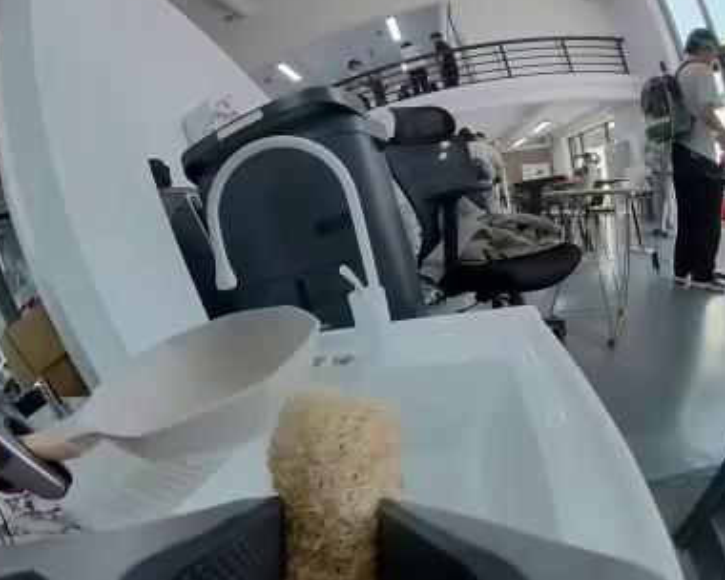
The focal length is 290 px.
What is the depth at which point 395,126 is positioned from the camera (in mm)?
1196

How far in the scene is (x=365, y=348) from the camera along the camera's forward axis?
0.453 meters

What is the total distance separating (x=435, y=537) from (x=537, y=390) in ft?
0.911

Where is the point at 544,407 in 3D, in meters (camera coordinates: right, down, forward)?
(0.184, 0.107, 0.247)

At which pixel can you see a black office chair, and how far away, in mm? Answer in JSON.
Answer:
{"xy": [508, 273], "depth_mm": 924}

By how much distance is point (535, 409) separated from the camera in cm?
25.0

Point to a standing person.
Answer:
(701, 165)

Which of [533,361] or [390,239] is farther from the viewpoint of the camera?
[390,239]

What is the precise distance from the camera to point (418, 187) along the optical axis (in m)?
1.228

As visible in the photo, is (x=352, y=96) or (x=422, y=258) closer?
(x=352, y=96)

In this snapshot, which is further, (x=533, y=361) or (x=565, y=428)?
(x=533, y=361)

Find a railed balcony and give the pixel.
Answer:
(531, 58)

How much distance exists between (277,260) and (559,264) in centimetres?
96.1

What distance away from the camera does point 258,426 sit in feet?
0.732

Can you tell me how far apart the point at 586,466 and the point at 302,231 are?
717mm

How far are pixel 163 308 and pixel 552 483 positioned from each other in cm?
70.7

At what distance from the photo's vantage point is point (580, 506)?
0.138m

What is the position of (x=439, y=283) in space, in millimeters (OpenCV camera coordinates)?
(287, -29, 1078)

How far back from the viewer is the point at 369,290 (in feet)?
1.417

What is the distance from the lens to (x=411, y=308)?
814mm
